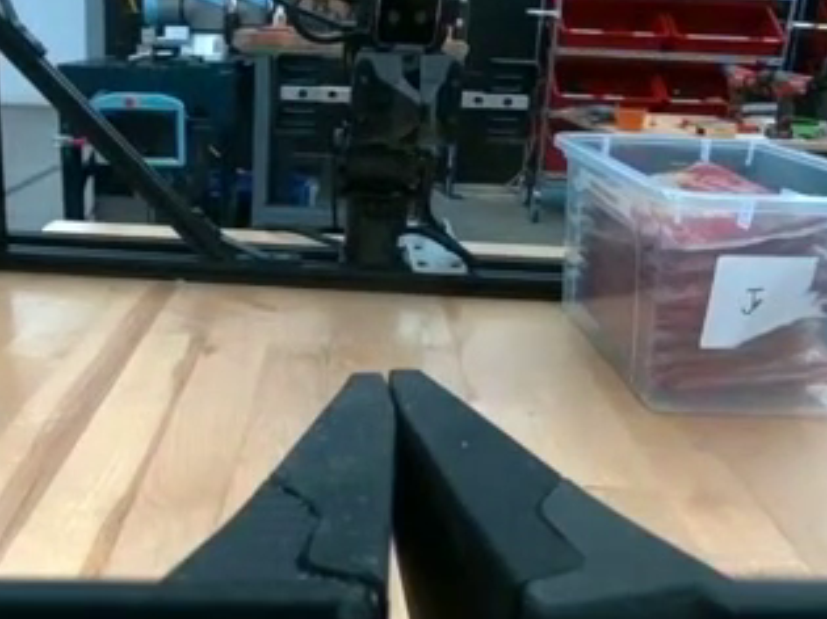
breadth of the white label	7 cm.
